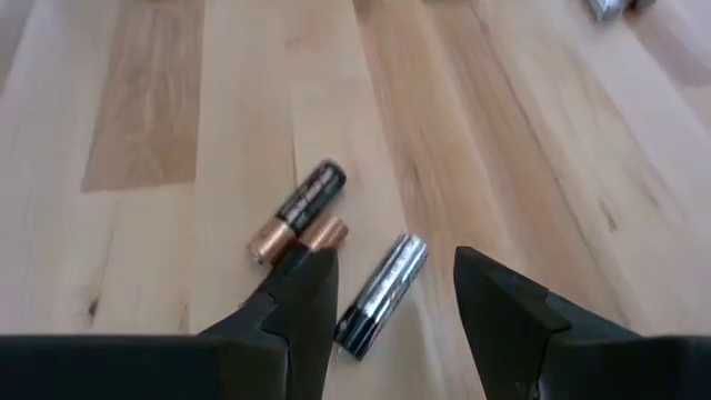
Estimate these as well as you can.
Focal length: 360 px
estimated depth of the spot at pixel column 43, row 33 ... 18.7 cm
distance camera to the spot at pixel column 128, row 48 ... 18.6 cm
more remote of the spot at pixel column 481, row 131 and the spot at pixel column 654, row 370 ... the spot at pixel column 481, row 131
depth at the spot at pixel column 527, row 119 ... 18.3 cm
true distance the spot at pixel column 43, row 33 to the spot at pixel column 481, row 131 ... 23.2 cm
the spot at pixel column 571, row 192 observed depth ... 16.4 cm
